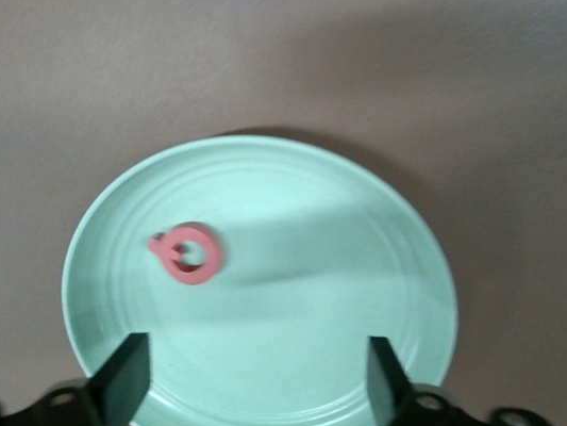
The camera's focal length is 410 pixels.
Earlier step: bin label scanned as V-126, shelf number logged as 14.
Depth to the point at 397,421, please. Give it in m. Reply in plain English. I'd estimate 0.101 m.
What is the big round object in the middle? It is a mint green plate.
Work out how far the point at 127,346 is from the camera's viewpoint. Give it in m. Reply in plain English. Roughly 0.140 m from the viewpoint.
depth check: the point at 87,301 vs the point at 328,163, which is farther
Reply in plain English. The more distant is the point at 87,301.
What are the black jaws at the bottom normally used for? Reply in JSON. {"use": "gripping and moving objects"}
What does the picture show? A small pink ring-shaped piece with a short tail lies on a mint green plate on a brownish-grey surface.
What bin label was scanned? The scanned bin label was V-126.
